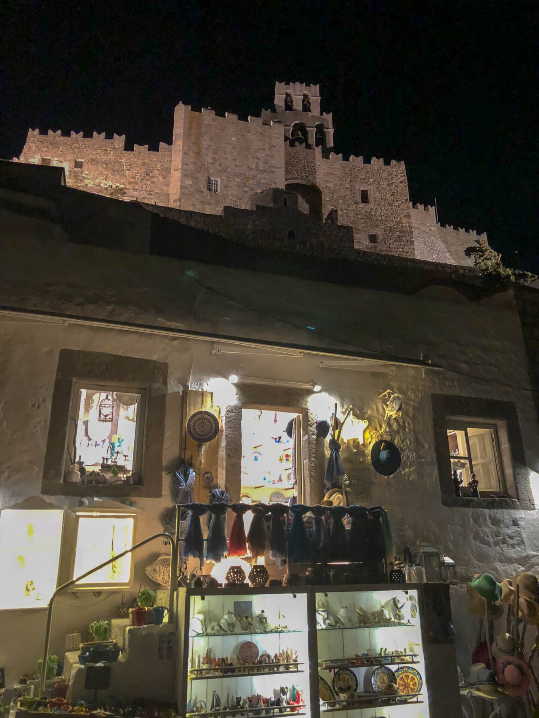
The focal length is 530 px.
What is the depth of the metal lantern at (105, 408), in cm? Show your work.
Edges: (106, 394), (106, 422)
Real span: about 36.9 cm
Span in the image = 422 - 394 = 28 px
Depth = focal length * real span / span in the image = 530 * 36.9 / 28 = 698.5 cm
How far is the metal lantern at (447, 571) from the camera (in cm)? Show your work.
Edges: (447, 556), (449, 582)
Real span: about 34.8 cm
Span in the image = sqrt((449 - 447)^2 + (582 - 556)^2) = 26 px
Depth = focal length * real span / span in the image = 530 * 34.8 / 26 = 709.4 cm
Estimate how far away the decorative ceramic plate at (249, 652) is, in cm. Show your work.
Edges: (248, 640), (248, 664)
Real span: about 24.4 cm
Span in the image = 664 - 640 = 24 px
Depth = focal length * real span / span in the image = 530 * 24.4 / 24 = 538.8 cm
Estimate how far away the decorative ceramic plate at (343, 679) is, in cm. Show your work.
Edges: (345, 667), (345, 694)
Real span: about 28.3 cm
Span in the image = 694 - 667 = 27 px
Depth = focal length * real span / span in the image = 530 * 28.3 / 27 = 555.5 cm
